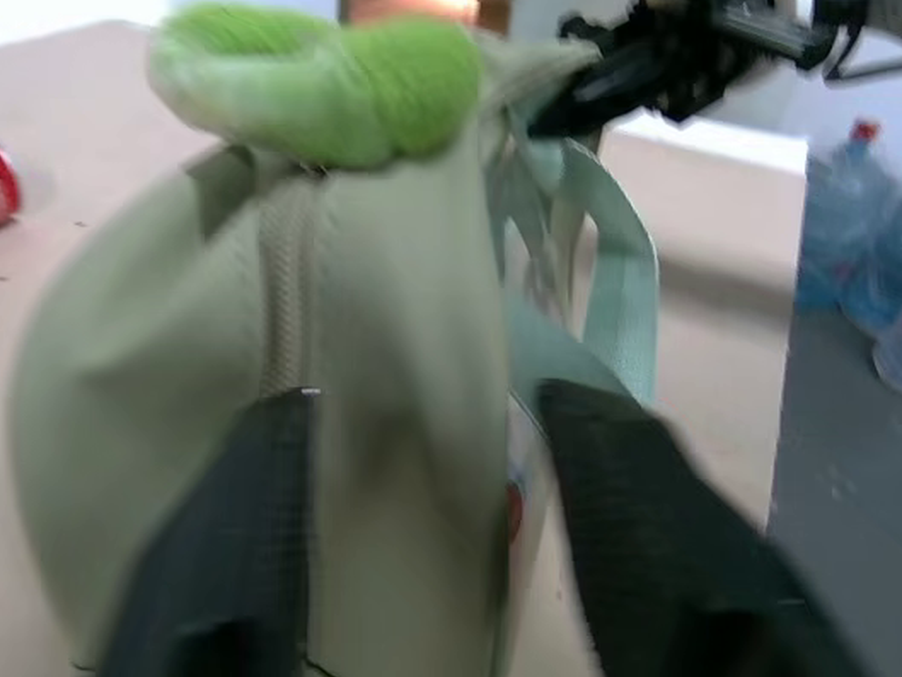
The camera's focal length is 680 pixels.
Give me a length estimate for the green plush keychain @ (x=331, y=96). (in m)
0.064 meters.

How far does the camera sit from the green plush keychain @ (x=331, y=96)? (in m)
0.120 meters.

